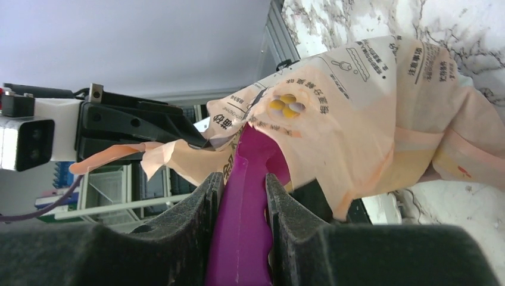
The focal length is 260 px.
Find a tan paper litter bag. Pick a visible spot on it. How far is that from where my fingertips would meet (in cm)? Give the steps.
Where the fingertips would meet: at (244, 177), depth ≈ 14.9 cm
Tan paper litter bag: at (367, 112), depth ≈ 15.2 cm
Forward = object depth − fingertip depth = 15.2 − 14.9 = 0.3 cm
Right of the fingertips ≈ 7.2 cm
Down from the fingertips ≈ -3.8 cm
Total distance = √(forward² + right² + down²) = √(0.3² + 7.2² + (-3.8)²) = 8.1 cm
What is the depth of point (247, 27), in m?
0.638
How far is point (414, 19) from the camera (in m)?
0.245
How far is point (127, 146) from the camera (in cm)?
24.0
